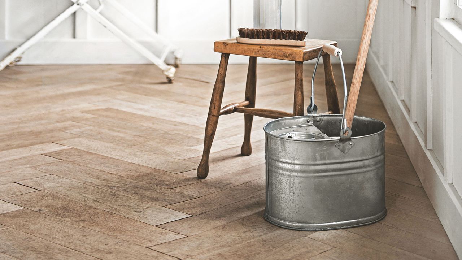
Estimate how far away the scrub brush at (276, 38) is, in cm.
374.2
